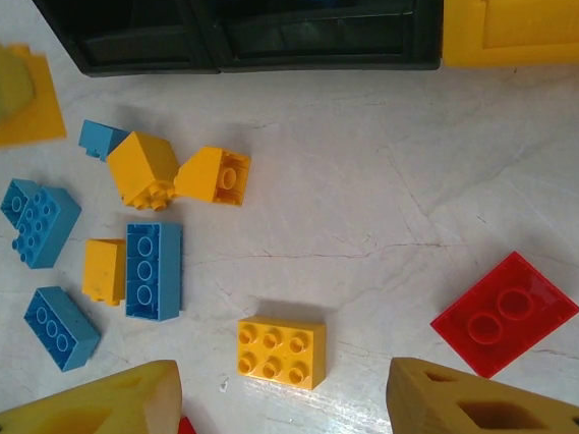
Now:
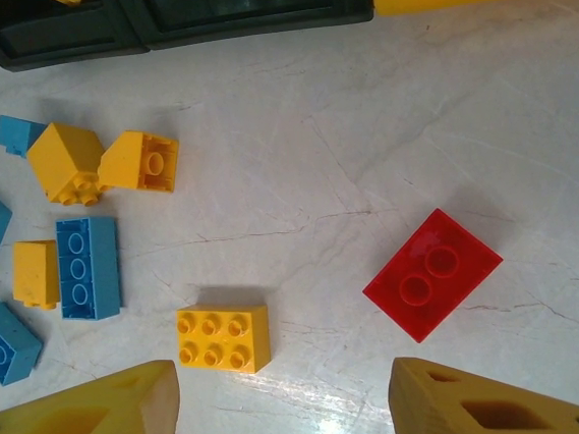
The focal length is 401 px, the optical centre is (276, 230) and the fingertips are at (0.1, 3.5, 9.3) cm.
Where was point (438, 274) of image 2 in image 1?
[509, 316]
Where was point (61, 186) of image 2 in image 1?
[137, 192]
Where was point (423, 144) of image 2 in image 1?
[501, 184]
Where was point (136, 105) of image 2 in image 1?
[211, 119]
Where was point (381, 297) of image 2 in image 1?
[448, 332]
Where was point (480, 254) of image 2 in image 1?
[557, 301]
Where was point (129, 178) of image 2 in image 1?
[205, 191]
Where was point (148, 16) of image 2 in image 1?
[225, 43]
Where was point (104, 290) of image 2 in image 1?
[167, 293]
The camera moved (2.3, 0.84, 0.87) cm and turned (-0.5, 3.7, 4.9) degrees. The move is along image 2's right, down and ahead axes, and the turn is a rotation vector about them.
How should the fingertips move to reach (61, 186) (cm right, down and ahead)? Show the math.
Same point in image 1: (137, 192)
Lens distortion: small
Without the rotation = (137, 192) rotated by (0.5, -3.7, -4.9) degrees = (104, 201)
Parallax in x = 104 - 61 = 43 px
Pixels from centre = 104 - 276 = -172 px
Depth = (focal length * move right - pixels from centre * move ahead) / parallax = (401 * 2.3 - (-172) * 0.87) / 43 = (922.3 - (-149.64)) / 43 = 1071.94 / 43 = 24.9 cm
Right of the camera = (x - centre x) * depth / focal length = (61 - 276) * 24.9 / 401 = -13.4 cm
Down from the camera = (y - centre y) * depth / focal length = (186 - 230) * 24.9 / 401 = -2.7 cm
From the fingertips = (right, down, depth) - fingertips = (-13.4, -2.7, 24.9) - (0.1, 3.5, 9.3) = (-13.5, -6.2, 15.6) cm
Would closing now pinch that exact spot? no
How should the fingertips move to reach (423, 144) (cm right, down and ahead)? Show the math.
Same point in image 1: (501, 184)
Lens distortion: small
Without the rotation = (501, 184) rotated by (0.5, -3.7, -4.9) degrees = (464, 165)
Parallax in x = 464 - 423 = 41 px
Pixels from centre = 464 - 276 = 188 px
Depth = (focal length * move right - pixels from centre * move ahead) / parallax = (401 * 2.3 - 188 * 0.87) / 41 = (922.3 - 163.56) / 41 = 758.74 / 41 = 18.5 cm
Right of the camera = (x - centre x) * depth / focal length = (423 - 276) * 18.5 / 401 = 6.8 cm
Down from the camera = (y - centre y) * depth / focal length = (144 - 230) * 18.5 / 401 = -4.0 cm
From the fingertips = (right, down, depth) - fingertips = (6.8, -4.0, 18.5) - (0.1, 3.5, 9.3) = (6.7, -7.5, 9.2) cm
Would closing now pinch that exact spot? no
